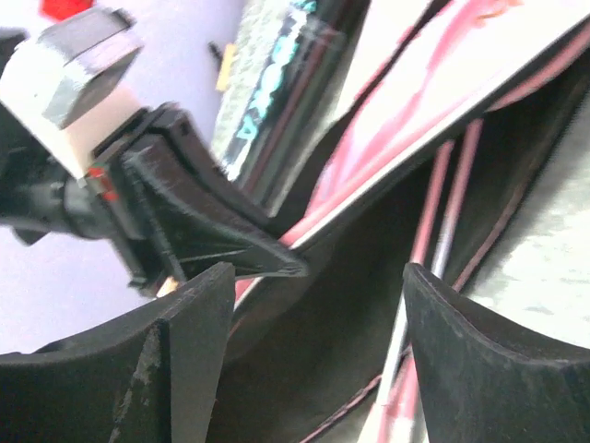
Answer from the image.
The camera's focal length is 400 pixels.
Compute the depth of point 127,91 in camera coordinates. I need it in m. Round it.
0.23 m
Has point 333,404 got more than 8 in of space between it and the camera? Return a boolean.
true
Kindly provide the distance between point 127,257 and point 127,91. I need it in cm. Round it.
9 cm
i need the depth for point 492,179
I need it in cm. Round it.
26 cm
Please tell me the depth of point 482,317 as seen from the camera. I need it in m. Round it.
0.09 m
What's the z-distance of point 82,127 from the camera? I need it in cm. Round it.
20 cm
